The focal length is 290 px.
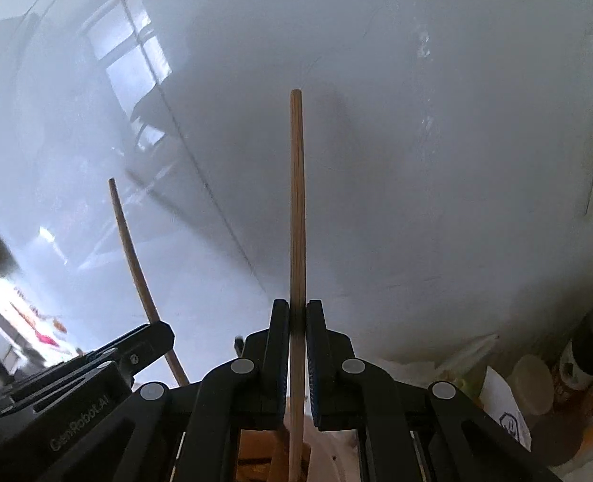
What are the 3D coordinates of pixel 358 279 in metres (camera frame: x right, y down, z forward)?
(0.033, 0.021, 0.156)

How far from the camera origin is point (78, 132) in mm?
118

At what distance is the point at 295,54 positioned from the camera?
9.4 centimetres

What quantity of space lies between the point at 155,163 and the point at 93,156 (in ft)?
0.141

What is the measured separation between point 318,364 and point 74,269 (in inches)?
8.88

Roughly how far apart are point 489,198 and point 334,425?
0.118 m

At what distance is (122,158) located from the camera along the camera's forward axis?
12.7 cm

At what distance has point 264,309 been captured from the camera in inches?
7.23

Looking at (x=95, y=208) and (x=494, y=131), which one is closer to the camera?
(x=494, y=131)

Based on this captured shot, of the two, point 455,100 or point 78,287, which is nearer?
point 455,100

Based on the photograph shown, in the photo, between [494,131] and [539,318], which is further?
[539,318]

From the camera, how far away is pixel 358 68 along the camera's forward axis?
0.308 feet

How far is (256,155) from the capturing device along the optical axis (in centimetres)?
12.1

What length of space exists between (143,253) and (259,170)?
9.7cm

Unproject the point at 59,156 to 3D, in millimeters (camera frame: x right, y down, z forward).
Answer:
(-142, -50, 128)

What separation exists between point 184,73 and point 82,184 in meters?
0.098

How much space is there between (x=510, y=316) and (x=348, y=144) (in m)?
0.169

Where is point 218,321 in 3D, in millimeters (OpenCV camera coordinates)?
(-55, 57, 199)

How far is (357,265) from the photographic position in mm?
150

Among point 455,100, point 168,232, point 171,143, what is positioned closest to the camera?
point 455,100

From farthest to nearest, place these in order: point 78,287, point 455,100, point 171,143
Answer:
1. point 78,287
2. point 171,143
3. point 455,100

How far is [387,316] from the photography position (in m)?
0.172

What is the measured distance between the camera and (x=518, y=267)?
0.137 metres
